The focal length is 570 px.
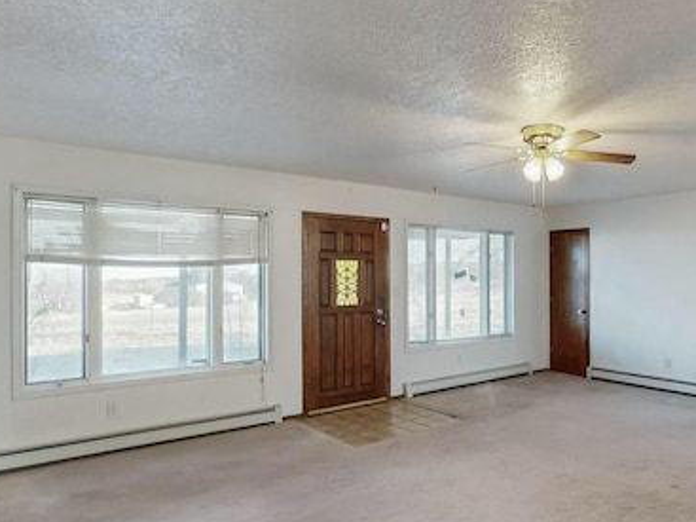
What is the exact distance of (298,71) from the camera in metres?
2.82

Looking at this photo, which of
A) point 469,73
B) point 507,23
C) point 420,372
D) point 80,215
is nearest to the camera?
point 507,23

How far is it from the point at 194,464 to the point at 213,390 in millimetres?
907

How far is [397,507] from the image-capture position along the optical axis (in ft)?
10.9

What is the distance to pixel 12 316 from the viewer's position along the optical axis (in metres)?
4.27

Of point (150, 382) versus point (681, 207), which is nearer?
point (150, 382)

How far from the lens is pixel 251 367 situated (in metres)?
5.30

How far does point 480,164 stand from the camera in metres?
4.94

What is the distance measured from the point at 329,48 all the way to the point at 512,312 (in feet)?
18.6

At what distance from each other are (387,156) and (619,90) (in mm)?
2087

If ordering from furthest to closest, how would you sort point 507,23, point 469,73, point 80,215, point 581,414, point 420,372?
point 420,372
point 581,414
point 80,215
point 469,73
point 507,23

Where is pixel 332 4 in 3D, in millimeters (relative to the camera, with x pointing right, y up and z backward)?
(-48, 939, -2132)

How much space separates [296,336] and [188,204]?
5.28ft

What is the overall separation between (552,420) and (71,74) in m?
4.66

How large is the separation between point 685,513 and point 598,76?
248 cm

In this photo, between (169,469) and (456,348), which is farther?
(456,348)

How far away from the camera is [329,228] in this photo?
5.88 meters

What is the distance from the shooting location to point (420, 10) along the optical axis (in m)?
2.14

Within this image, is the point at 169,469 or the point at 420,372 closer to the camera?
the point at 169,469

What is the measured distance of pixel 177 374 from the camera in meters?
4.90

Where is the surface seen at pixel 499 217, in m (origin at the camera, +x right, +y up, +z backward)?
(2.01, 0.57, -7.36)

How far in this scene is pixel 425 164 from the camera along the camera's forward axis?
16.2 ft

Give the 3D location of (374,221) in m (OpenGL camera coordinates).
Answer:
(0.31, 0.43, -6.22)
